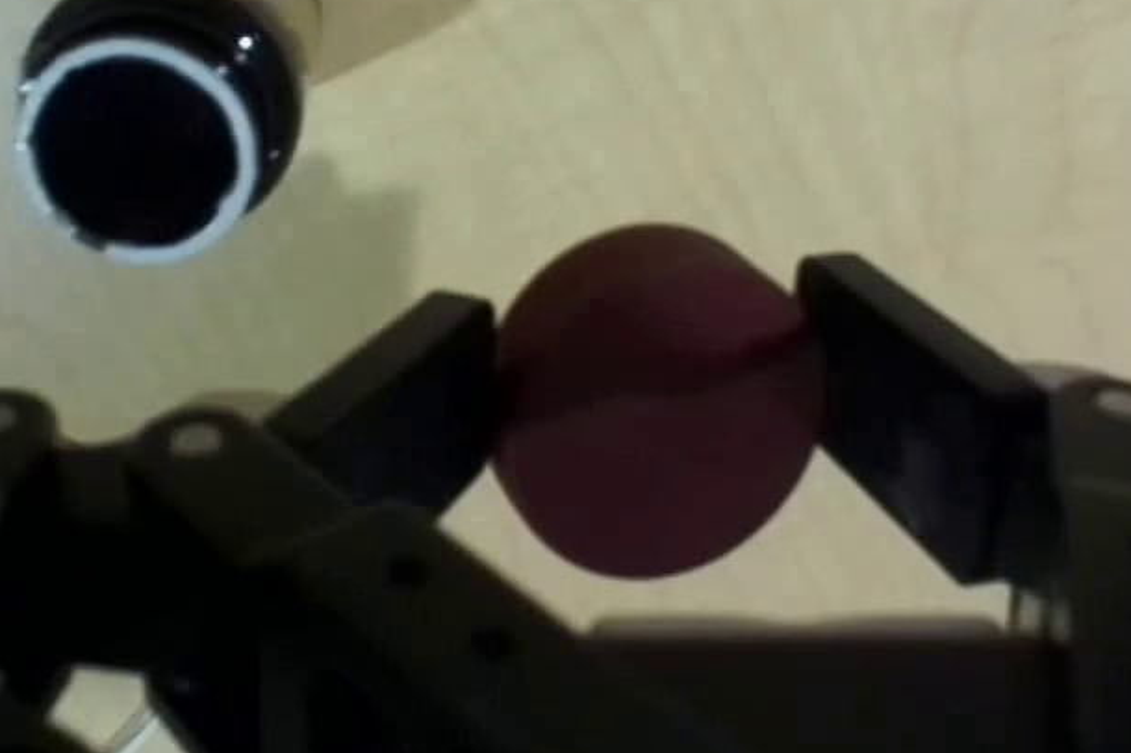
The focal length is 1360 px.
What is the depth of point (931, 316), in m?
0.152
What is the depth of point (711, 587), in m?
0.336
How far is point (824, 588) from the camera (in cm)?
33.5
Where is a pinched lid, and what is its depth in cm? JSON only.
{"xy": [655, 455], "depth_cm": 15.9}
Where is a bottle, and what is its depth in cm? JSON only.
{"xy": [212, 19], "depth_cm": 21.3}
